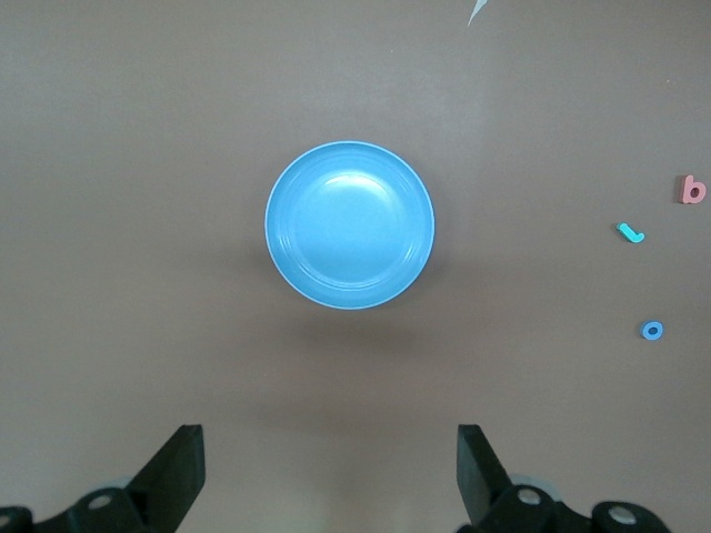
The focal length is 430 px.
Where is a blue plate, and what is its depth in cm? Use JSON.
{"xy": [349, 221], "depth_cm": 51.8}
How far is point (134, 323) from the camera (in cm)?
56.3
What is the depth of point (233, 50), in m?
0.49
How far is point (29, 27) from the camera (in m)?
0.49
